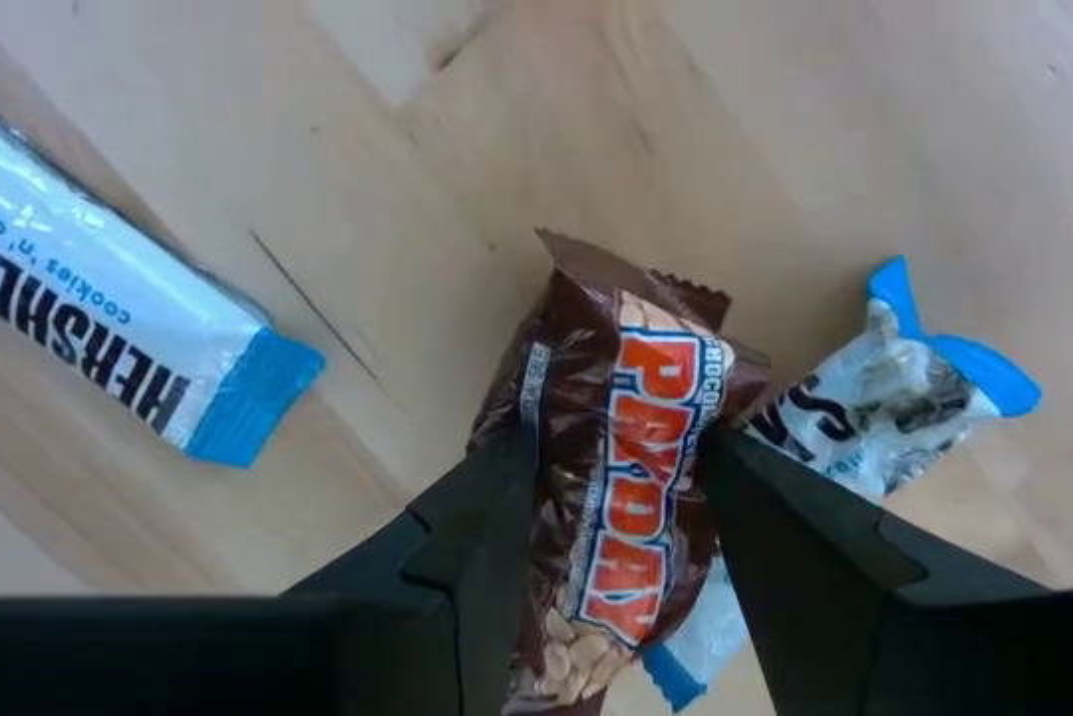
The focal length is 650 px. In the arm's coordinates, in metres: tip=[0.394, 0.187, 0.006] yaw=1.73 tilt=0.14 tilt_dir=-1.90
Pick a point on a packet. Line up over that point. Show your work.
Packet: at (185, 355)
Spot straight below the gripper: (639, 463)
Gap right in the picture ≈ -0.079 m
Gap up in the picture ≈ 0.017 m
Picture right, in the arm's axes = (cos(yaw), sin(yaw)) = (cos(1.73), sin(1.73)) = (-0.159, 0.987)
Picture up, in the arm's axes = (-sin(yaw), cos(yaw)) = (-0.987, -0.159)
Move = gap right × picture right + gap up × picture up = -0.079 × (-0.159, 0.987) + 0.017 × (-0.987, -0.159) = (-0.004, -0.081) m
Goal = tip + move = (0.394, 0.187) + (-0.004, -0.081) = (0.390, 0.106) m
Distance to move = √((-0.004)² + (-0.081)²) = 0.081 m
Lined up to begin with (within 0.02 m)? 0.081 ≥ 0.02, so no
